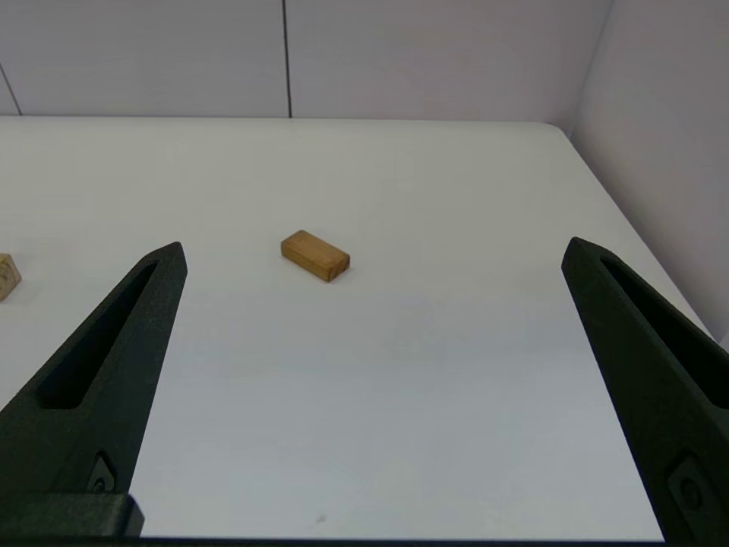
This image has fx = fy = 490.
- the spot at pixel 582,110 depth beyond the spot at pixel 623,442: 343 mm
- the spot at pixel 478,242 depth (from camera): 468 mm
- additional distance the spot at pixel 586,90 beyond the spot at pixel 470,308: 243 mm
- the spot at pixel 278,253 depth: 444 mm
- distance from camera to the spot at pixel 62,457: 65 mm
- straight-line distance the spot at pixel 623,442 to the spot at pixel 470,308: 137 mm
